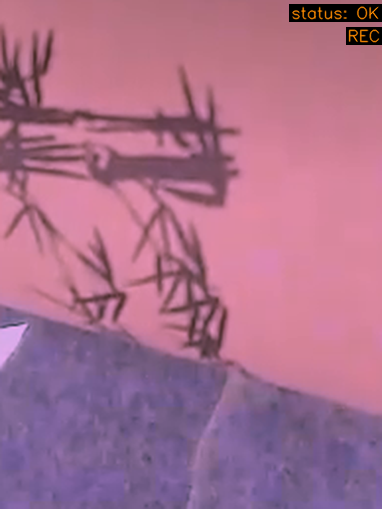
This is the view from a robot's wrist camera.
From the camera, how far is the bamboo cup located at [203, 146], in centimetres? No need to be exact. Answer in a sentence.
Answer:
Looking through the camera, the bamboo cup located at [203, 146] is about 9 cm away.
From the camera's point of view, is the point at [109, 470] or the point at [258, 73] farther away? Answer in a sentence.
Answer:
Of the two, the point at [258, 73] and the point at [109, 470], the farther is the point at [109, 470].
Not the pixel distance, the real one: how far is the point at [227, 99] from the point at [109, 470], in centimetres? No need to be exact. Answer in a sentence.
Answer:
The point at [227, 99] and the point at [109, 470] sit about 9 cm from each other.
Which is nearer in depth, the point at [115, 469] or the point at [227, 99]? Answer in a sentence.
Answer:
Measured from the camera, the closer of the point at [115, 469] and the point at [227, 99] is the point at [227, 99].
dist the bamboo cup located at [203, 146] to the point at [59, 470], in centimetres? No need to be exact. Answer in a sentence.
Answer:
The point at [59, 470] lies at a distance from the bamboo cup located at [203, 146] of about 9 cm.
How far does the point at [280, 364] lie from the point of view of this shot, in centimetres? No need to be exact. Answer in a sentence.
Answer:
The depth of the point at [280, 364] is 10 cm.
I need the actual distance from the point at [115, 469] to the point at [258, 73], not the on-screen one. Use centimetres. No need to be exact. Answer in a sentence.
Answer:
Measured in 3D, the distance from the point at [115, 469] to the point at [258, 73] is 9 cm.
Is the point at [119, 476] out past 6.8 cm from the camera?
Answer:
yes
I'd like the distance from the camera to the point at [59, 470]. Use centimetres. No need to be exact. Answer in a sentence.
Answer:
The distance between the lens and the point at [59, 470] is 16 cm.
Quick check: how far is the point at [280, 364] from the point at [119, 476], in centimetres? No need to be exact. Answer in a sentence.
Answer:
As the crow flies, the point at [280, 364] to the point at [119, 476] is 6 cm.
